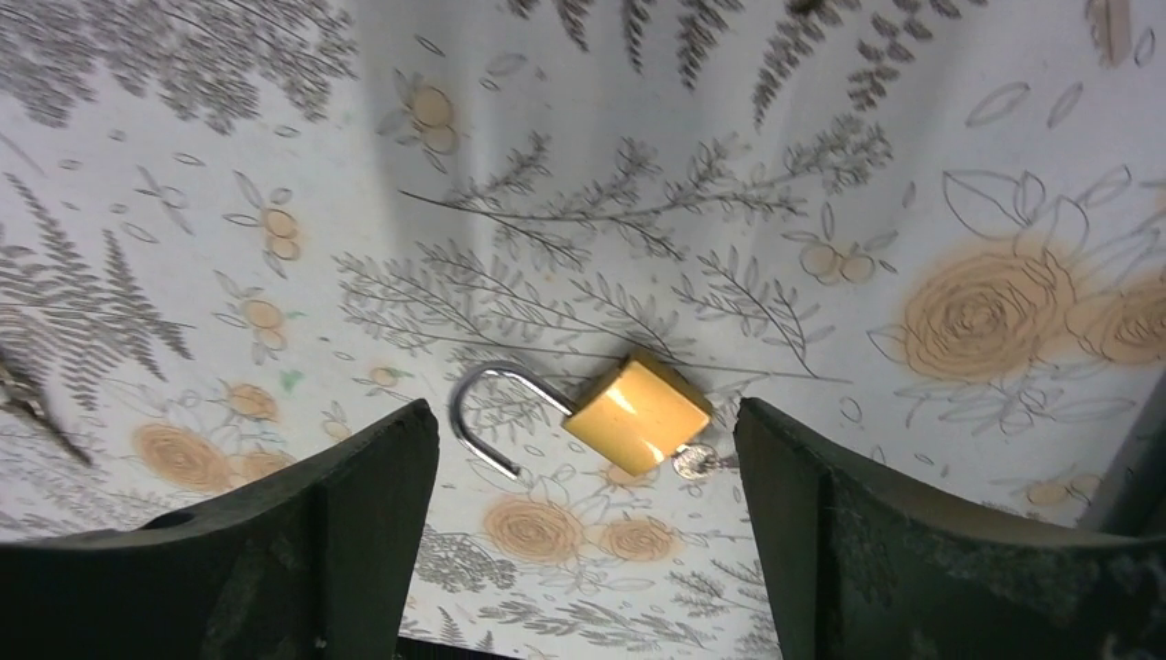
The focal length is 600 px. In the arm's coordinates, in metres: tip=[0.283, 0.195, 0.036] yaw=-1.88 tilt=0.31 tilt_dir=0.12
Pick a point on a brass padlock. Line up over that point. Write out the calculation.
Brass padlock: pixel (641, 413)
Spot straight below the gripper: (601, 333)
Offset right in the image ≈ 0.014 m
Offset up in the image ≈ -0.021 m
Image right, in the arm's axes = (cos(yaw), sin(yaw)) = (cos(-1.88), sin(-1.88)) = (-0.304, -0.953)
Image up, in the arm's axes = (-sin(yaw), cos(yaw)) = (0.953, -0.304)
Move = offset right × image right + offset up × image up = 0.014 × (-0.304, -0.953) + (-0.021) × (0.953, -0.304) = (-0.024, -0.007) m
Target = tip + move = (0.283, 0.195) + (-0.024, -0.007) = (0.259, 0.188) m
Length of the move = √((-0.024)² + (-0.007)²) = 0.025 m
Lined up before the move (within 0.02 m)? 0.025 ≥ 0.02, so no
